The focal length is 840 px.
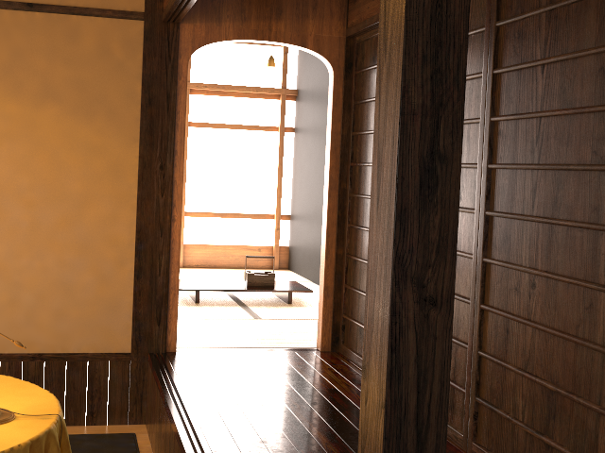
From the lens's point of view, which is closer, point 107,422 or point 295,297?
point 107,422

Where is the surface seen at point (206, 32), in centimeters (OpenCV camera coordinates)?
(-58, -118, 503)

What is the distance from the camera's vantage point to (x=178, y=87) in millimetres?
5007

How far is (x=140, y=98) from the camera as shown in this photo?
195 inches

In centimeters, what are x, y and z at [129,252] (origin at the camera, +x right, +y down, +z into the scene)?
(-104, 16, 501)

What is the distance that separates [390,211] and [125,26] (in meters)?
3.98

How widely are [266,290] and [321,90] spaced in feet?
8.01

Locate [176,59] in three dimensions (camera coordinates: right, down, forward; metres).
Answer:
(-0.76, -1.00, 4.98)

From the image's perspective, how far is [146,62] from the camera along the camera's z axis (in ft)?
16.2

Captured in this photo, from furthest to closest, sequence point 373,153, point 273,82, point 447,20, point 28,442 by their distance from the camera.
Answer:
1. point 273,82
2. point 28,442
3. point 373,153
4. point 447,20

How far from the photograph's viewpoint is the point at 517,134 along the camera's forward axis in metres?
3.26

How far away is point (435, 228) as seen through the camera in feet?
4.22

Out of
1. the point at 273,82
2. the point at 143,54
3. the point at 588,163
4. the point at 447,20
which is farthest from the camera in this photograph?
the point at 273,82

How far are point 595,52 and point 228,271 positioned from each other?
22.3ft

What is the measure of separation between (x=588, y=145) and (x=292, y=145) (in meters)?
11.3

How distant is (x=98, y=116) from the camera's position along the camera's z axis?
4.90 meters

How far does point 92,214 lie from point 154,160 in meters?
0.49

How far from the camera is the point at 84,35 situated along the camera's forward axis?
4.84 metres

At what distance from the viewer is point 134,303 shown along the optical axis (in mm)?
5030

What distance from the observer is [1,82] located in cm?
474

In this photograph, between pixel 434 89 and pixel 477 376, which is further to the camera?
pixel 477 376

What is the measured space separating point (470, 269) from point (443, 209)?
239cm

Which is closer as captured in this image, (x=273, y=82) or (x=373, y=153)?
(x=373, y=153)
